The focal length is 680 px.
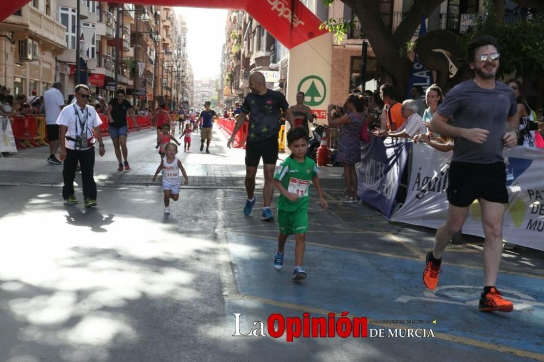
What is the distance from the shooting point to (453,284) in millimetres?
5945

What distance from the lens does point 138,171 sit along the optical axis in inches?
570

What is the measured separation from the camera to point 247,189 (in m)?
9.14

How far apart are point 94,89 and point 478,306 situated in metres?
56.4

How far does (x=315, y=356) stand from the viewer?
398 cm

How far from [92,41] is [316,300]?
2033 inches

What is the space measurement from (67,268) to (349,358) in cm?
295

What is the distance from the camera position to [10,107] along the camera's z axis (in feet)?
62.6

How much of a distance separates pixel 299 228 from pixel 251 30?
5537 cm

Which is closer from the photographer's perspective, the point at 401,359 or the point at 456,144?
the point at 401,359

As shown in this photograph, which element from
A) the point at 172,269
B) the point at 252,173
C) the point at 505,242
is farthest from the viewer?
the point at 252,173

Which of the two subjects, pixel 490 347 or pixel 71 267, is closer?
pixel 490 347

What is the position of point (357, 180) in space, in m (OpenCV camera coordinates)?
(1.48, 0.00, 11.70)

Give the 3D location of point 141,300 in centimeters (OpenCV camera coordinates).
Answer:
(-96, 88, 497)

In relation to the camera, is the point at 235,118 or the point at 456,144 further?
the point at 235,118

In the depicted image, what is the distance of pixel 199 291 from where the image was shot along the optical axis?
529 cm

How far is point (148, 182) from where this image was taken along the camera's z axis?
12477mm

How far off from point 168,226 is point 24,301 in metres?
3.42

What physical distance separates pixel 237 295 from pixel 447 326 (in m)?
1.58

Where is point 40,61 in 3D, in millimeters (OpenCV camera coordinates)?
(-12398, -6396, 36250)

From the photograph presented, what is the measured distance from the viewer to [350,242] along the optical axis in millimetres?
7660

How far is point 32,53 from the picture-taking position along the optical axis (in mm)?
32844

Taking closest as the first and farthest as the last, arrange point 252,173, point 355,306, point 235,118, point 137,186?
point 355,306
point 252,173
point 137,186
point 235,118
